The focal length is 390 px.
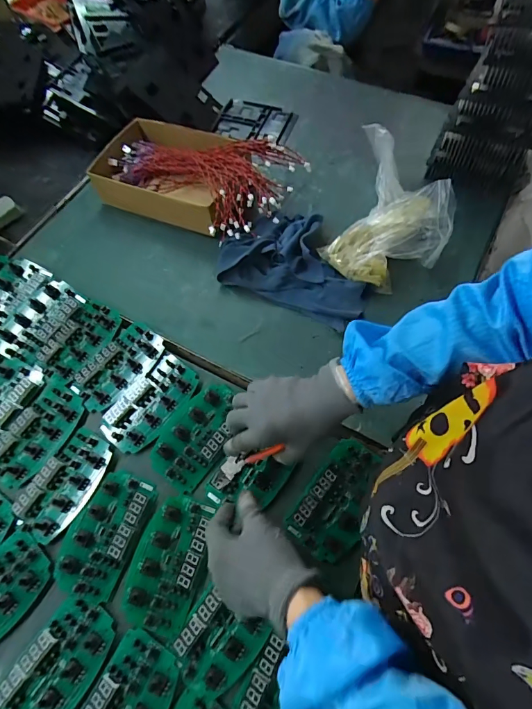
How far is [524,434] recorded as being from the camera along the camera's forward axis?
0.692ft

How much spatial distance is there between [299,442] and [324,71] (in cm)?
82.6

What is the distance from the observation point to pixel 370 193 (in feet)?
2.435

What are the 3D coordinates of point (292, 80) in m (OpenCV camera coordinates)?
(0.057, -0.584, 0.833)

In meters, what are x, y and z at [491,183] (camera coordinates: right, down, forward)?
(0.407, -0.309, 0.707)

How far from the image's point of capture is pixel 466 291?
1.211ft

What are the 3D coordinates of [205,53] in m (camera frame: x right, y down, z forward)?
(-0.124, -0.624, 0.811)

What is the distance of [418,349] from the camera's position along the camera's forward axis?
1.258 feet

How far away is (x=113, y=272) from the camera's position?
670 mm

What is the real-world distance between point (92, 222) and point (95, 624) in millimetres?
630

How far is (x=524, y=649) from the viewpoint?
17.2 cm

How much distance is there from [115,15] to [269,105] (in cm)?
35.0

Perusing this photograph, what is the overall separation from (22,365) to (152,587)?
1.209 feet

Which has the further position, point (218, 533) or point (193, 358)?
point (193, 358)

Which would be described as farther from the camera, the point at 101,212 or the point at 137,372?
the point at 101,212

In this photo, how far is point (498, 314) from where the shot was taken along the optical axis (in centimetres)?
34.2

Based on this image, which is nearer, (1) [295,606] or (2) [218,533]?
(1) [295,606]

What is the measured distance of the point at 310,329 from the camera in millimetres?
623

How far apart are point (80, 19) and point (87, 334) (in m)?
0.655

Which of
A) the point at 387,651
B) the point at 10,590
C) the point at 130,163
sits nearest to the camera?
the point at 387,651

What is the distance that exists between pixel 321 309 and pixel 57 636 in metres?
0.546

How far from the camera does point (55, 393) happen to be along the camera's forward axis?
0.570 metres

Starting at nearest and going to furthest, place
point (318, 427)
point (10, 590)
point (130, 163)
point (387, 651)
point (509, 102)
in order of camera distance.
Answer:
point (387, 651)
point (318, 427)
point (10, 590)
point (509, 102)
point (130, 163)
